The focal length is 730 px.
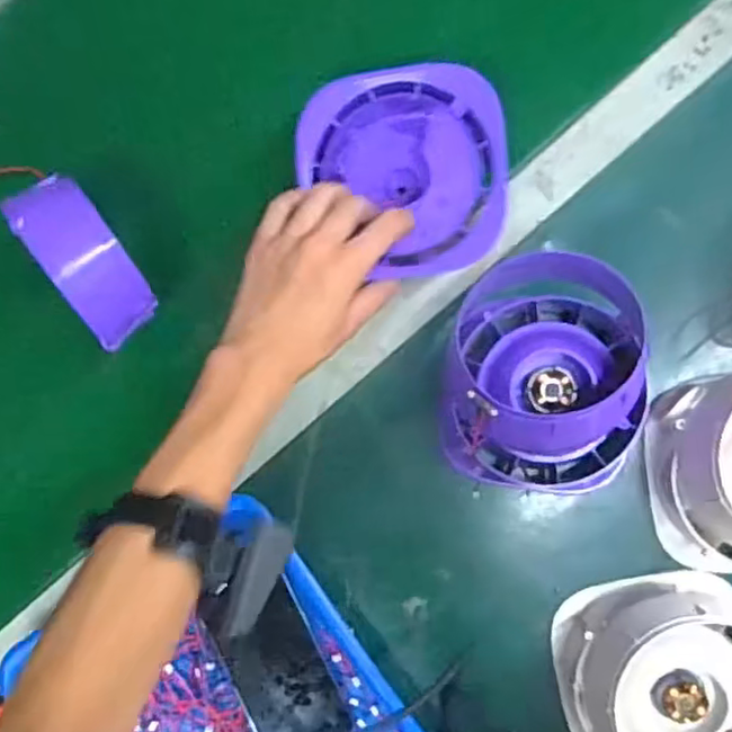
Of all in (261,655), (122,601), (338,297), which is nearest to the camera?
(122,601)

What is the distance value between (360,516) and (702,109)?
0.38m

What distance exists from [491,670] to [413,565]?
0.10 metres

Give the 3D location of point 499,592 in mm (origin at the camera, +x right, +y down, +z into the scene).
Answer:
(100, 173, 544)

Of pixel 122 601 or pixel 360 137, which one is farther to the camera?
pixel 360 137

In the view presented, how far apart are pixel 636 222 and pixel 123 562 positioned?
16.92 inches

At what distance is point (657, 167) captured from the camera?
562 mm

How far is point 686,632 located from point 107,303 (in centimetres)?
45.3

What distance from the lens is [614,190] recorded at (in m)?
0.56

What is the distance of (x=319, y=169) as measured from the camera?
0.53 meters

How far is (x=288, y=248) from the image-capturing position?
463mm

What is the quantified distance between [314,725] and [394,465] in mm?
206

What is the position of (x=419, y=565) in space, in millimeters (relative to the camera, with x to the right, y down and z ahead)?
(41, 155, 552)

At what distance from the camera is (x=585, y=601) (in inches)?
20.85

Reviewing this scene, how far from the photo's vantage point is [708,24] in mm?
567

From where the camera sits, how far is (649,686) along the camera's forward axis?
0.47 meters

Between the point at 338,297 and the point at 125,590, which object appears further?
the point at 338,297

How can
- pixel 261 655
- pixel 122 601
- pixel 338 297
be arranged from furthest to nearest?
1. pixel 261 655
2. pixel 338 297
3. pixel 122 601

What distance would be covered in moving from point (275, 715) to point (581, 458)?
0.29 metres

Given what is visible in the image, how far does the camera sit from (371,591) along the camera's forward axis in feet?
1.79

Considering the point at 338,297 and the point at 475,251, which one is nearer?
the point at 338,297

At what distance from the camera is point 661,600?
48.0 centimetres

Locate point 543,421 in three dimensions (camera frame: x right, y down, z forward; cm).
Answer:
(11.6, 3.9, 49.1)
